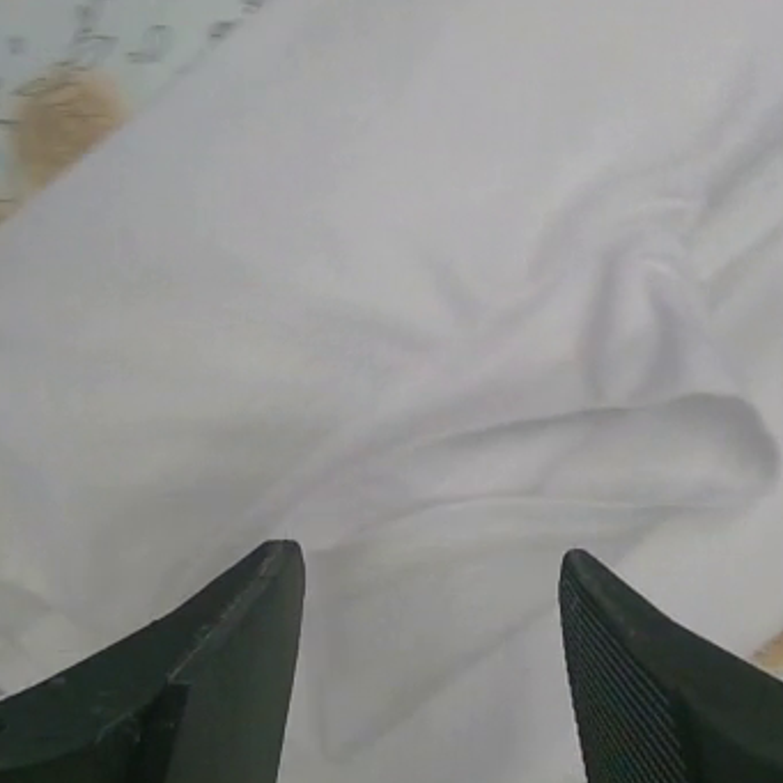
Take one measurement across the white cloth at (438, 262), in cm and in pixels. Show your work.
Physical span: about 22.2 cm
Edges: (251, 26), (742, 645)
Apparent span = sqrt((742 - 251)^2 + (645 - 26)^2) = 790 px
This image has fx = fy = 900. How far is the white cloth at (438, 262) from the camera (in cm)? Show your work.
Distance from the camera = focal length * physical span / apparent span = 900 * 22.2 / 790 = 25.3 cm
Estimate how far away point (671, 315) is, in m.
0.250
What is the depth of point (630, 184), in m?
0.241
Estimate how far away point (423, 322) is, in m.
0.245
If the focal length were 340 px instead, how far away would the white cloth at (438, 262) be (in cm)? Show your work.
Distance from the camera = focal length * physical span / apparent span = 340 * 22.2 / 790 = 9.6 cm
